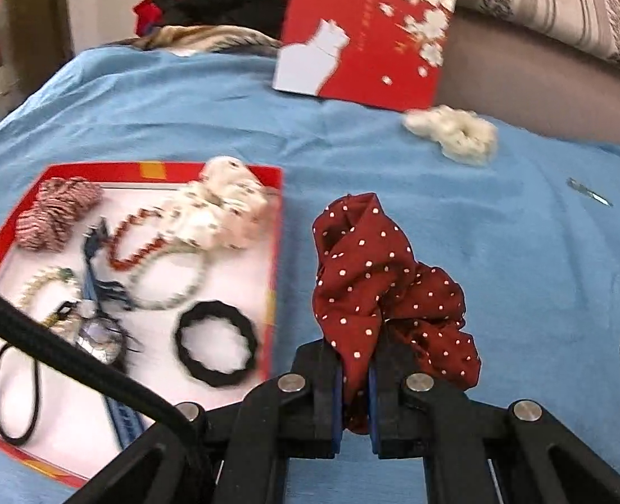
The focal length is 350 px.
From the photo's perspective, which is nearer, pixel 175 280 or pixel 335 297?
pixel 335 297

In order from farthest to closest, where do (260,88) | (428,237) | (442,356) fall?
1. (260,88)
2. (428,237)
3. (442,356)

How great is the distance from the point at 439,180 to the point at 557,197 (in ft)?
0.571

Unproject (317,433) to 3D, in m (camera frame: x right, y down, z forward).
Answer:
(0.001, 0.041, 0.070)

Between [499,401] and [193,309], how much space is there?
215mm

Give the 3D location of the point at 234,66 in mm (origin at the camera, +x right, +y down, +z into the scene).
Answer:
(-133, -297, 499)

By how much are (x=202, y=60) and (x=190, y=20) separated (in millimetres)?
193

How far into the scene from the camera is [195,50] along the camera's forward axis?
54.1 cm

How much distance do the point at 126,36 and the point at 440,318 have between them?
1173mm

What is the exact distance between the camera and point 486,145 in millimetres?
386

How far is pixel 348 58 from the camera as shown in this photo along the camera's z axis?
434 millimetres

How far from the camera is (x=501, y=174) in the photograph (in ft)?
1.232

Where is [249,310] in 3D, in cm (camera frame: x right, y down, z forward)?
(-4.1, 4.0, 23.0)

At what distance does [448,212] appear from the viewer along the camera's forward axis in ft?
1.036

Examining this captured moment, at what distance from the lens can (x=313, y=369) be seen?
0.089 m

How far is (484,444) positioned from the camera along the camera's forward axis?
0.063m

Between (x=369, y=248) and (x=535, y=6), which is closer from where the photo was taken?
(x=369, y=248)

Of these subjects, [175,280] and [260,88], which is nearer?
[175,280]

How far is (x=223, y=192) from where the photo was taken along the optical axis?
0.260m

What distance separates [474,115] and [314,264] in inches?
13.05

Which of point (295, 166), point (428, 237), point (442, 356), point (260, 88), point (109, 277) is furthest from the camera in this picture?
point (260, 88)

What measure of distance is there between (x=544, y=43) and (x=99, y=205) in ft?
2.332

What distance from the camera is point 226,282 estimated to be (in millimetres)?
243
